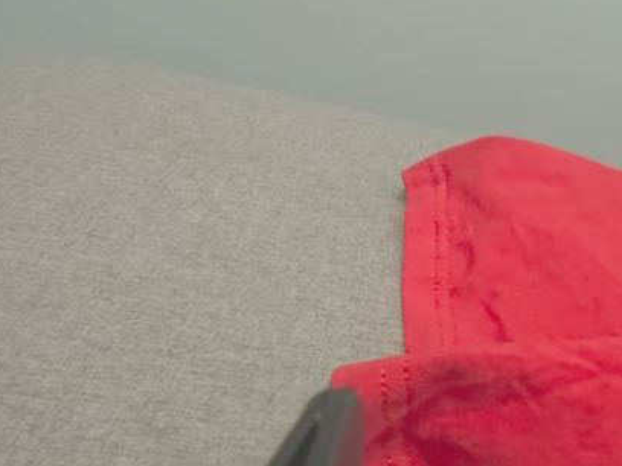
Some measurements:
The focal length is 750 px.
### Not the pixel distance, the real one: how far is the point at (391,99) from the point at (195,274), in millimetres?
442

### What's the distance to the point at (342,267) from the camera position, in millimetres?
283

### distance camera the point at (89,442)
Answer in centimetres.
21.6

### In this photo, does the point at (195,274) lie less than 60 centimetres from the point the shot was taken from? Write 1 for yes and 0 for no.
1

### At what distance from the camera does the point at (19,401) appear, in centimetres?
22.7

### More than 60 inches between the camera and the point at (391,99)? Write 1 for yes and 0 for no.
0

